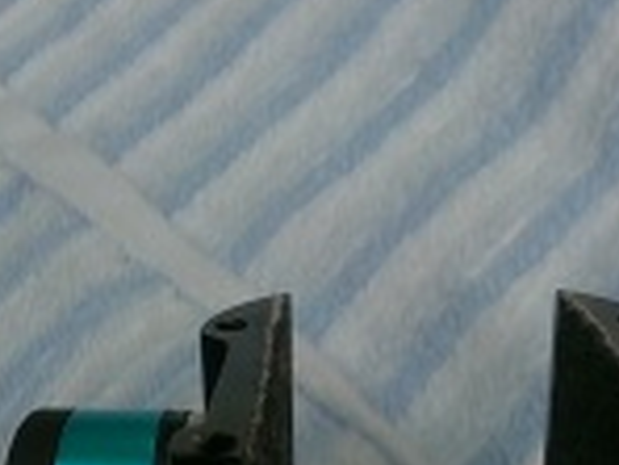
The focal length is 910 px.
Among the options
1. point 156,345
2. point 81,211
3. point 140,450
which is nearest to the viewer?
point 140,450

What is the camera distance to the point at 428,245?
0.159m

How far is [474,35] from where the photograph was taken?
18.7 centimetres

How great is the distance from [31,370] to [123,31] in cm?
9.1

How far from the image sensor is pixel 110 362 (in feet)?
0.464

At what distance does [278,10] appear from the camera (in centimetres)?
20.1

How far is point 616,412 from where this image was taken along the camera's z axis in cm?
8.3

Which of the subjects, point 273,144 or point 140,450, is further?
point 273,144

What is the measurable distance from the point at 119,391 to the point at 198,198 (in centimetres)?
4.8

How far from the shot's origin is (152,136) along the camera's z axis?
0.606ft

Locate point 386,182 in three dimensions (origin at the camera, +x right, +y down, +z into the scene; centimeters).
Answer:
(1.4, -0.9, 16.8)

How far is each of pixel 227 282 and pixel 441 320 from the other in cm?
3.7

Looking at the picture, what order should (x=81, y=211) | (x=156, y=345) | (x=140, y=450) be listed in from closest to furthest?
(x=140, y=450)
(x=156, y=345)
(x=81, y=211)

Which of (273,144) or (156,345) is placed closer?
(156,345)

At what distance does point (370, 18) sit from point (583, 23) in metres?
0.043

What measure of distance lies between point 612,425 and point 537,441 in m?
0.052

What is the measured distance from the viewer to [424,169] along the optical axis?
0.553 ft

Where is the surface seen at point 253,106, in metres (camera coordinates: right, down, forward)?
(-0.011, -0.024, 0.185)

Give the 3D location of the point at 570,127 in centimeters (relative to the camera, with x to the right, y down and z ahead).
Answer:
(4.8, -1.9, 16.9)

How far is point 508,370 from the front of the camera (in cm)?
14.2

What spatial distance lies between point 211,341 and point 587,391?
39 millimetres

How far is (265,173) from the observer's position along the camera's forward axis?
0.174 m
